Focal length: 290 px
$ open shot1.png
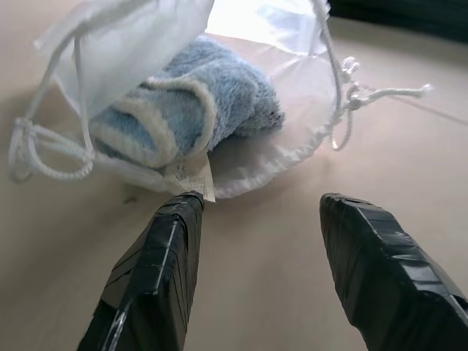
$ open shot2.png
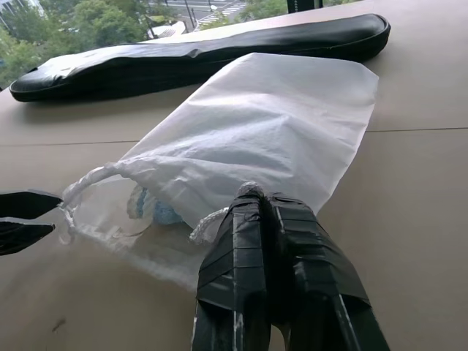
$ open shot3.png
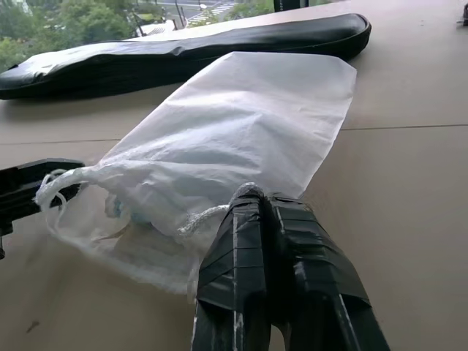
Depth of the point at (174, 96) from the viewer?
0.229 metres.
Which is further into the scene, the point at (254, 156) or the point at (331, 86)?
The point at (331, 86).
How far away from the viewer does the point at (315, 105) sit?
0.221 metres.
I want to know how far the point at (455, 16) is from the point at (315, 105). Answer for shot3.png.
0.286 metres.
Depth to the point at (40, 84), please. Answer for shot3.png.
0.453 metres.
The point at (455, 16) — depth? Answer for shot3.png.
0.352 metres.
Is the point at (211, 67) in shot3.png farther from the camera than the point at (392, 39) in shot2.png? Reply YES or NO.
NO.
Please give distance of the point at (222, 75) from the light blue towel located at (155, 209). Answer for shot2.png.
0.136 metres.
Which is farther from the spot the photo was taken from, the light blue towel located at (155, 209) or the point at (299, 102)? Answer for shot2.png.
The point at (299, 102).
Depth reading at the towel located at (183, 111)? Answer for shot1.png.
0.134 metres.
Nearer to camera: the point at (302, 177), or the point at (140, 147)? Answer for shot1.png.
The point at (140, 147).
